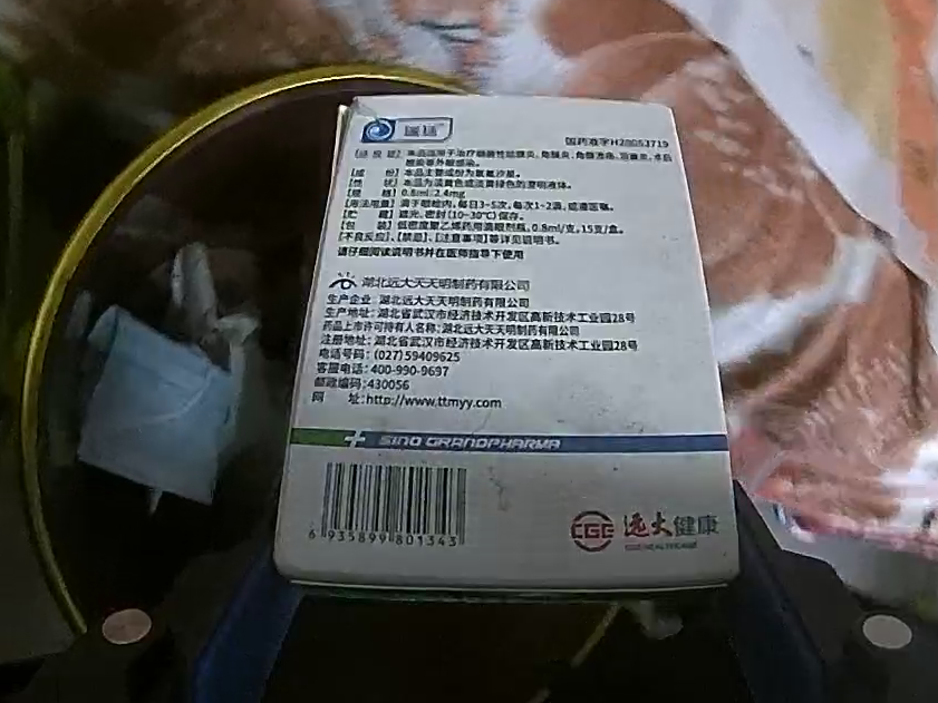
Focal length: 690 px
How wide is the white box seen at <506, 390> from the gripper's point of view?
6.8 cm
